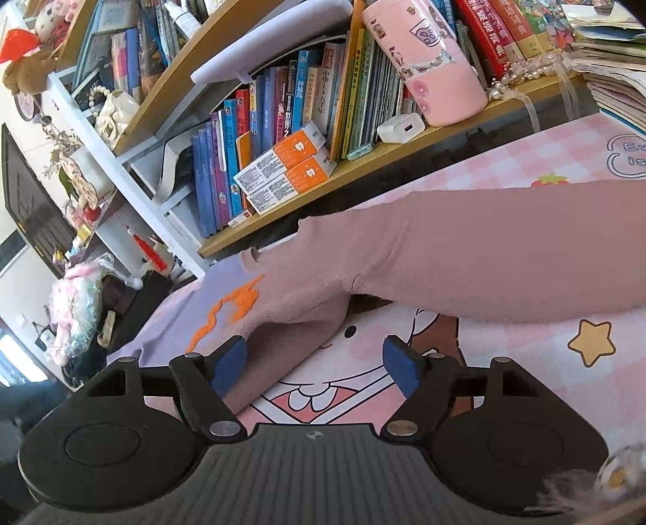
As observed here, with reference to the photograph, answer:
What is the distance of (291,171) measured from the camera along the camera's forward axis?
1.418 ft

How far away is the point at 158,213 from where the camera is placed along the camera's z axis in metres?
0.561

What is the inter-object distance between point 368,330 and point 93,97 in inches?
27.03

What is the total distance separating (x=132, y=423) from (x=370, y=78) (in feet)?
1.450

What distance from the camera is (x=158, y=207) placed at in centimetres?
56.6

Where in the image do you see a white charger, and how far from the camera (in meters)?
(402, 127), 0.330 meters

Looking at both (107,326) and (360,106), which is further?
(107,326)

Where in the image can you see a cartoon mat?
(525, 364)

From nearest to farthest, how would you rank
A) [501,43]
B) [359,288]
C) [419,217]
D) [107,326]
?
[359,288] < [419,217] < [501,43] < [107,326]

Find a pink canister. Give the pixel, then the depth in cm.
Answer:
[428, 61], 25.1 cm

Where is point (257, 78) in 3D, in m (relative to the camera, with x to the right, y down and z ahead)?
(-0.086, -0.299, 0.400)

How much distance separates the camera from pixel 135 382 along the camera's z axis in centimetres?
7.2

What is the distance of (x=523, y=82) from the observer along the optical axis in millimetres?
249

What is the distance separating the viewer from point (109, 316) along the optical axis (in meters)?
0.664

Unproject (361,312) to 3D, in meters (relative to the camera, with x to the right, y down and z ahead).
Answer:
(0.037, 0.032, 0.219)

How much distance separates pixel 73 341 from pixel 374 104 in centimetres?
87.7

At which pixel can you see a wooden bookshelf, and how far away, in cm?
(377,160), 37.0 cm

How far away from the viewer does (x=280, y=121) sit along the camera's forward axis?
0.438 meters

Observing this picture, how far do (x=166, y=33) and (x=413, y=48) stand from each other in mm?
434

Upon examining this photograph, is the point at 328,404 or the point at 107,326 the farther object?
the point at 107,326

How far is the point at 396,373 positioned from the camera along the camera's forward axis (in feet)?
0.361
